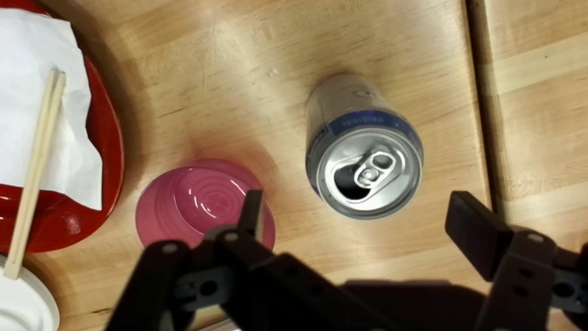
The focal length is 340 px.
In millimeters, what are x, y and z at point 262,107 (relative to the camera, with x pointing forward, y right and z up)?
(282, -27, 49)

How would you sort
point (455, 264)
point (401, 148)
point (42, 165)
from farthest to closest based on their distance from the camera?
point (455, 264), point (42, 165), point (401, 148)

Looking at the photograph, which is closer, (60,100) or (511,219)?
(60,100)

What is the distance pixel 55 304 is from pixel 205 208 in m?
0.217

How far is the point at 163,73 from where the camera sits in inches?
10.85

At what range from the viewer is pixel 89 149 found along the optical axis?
0.287 meters

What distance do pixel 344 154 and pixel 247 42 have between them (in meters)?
0.140

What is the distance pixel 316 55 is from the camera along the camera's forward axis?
26.5 cm

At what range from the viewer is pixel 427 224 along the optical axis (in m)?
0.323

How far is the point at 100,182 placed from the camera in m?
0.294

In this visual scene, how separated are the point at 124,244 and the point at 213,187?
12.4cm

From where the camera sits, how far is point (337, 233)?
33.1 centimetres

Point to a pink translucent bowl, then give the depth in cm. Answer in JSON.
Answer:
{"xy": [206, 202], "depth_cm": 32.2}

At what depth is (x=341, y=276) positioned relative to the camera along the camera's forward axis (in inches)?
13.89

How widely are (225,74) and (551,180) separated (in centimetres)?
29.8

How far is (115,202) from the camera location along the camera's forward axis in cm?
29.9

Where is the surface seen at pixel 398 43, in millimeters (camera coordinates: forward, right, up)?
(261, 80, 95)

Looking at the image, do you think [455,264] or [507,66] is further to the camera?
[455,264]
